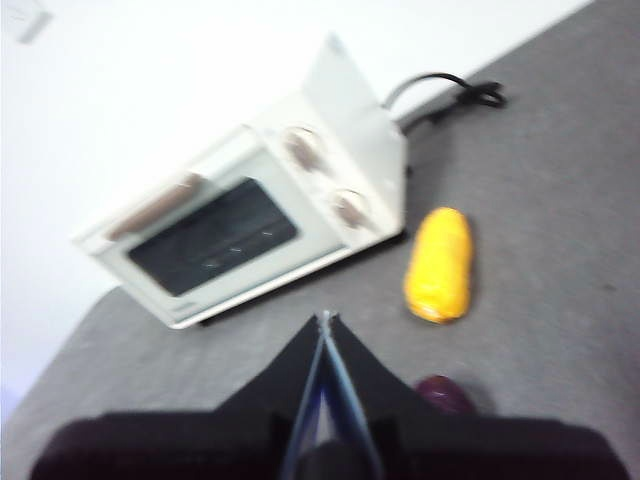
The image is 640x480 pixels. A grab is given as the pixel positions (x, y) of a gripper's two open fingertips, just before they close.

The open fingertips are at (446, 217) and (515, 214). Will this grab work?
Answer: No

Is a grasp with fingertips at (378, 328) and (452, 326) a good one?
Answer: No

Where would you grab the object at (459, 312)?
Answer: [[404, 292], [494, 282]]

